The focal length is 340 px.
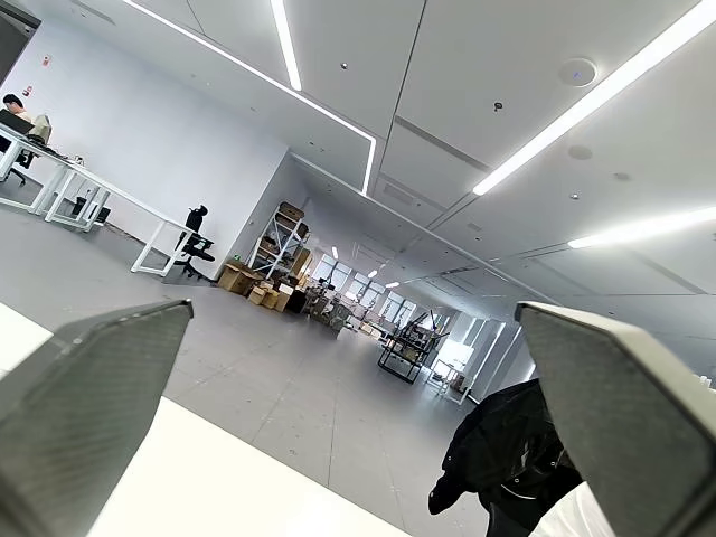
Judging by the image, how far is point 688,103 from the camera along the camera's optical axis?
1673 mm

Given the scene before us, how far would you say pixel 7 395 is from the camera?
0.046 metres

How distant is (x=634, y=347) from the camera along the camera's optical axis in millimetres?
58

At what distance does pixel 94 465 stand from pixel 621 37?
7.503 ft

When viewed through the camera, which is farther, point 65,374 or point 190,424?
point 190,424

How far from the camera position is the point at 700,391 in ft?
0.162

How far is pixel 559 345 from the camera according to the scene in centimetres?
7.5

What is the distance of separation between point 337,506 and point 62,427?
17.29 inches

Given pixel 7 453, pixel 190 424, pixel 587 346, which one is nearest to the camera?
pixel 7 453

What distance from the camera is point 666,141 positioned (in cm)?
191.5

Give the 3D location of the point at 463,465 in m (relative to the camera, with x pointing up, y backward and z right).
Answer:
(-0.524, -1.003, 0.313)

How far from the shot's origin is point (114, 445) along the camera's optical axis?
0.065 m

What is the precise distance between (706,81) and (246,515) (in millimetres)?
2436

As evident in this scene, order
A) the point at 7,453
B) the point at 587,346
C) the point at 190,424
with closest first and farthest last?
the point at 7,453
the point at 587,346
the point at 190,424

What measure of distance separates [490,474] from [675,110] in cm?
208.6

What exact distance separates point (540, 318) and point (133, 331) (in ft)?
0.296

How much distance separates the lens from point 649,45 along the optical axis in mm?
1490

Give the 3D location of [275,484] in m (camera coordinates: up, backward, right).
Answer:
(-0.229, -0.396, -0.095)

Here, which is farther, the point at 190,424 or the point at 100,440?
the point at 190,424

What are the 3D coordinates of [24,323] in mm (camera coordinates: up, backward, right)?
(-45, -427, -424)

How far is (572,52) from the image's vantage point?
171.9 centimetres
